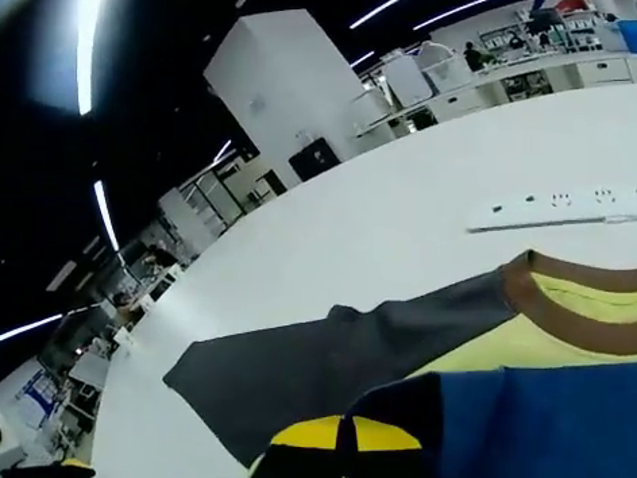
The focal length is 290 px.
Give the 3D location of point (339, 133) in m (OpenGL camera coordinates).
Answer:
(0.177, 0.988, -2.513)

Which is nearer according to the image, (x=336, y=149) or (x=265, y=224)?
(x=265, y=224)

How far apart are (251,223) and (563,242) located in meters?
1.14

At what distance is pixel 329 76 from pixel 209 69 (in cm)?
140.2

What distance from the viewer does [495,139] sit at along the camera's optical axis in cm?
40.2

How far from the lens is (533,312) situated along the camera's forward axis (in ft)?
0.39

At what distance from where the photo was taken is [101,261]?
480.5 cm

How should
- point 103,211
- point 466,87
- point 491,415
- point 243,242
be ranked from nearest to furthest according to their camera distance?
point 491,415, point 243,242, point 466,87, point 103,211

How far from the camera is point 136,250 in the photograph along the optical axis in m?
5.16

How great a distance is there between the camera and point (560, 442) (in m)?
0.06

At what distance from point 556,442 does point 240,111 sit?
3.36m

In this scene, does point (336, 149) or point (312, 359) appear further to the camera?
point (336, 149)

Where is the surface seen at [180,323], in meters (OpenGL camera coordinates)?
(-0.322, -0.181, -0.579)

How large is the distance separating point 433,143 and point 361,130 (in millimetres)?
1970

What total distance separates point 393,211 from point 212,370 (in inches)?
12.16

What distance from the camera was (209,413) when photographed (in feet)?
0.73

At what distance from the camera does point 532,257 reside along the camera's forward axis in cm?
15.0

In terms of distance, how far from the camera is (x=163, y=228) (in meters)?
5.53

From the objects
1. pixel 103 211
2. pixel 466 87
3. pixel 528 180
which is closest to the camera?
pixel 528 180

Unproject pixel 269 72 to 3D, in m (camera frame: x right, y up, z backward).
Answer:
(-0.492, 1.616, -2.378)

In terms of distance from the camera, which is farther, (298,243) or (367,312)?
(298,243)

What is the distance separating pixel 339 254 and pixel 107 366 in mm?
1232

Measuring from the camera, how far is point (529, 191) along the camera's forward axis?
0.736 feet
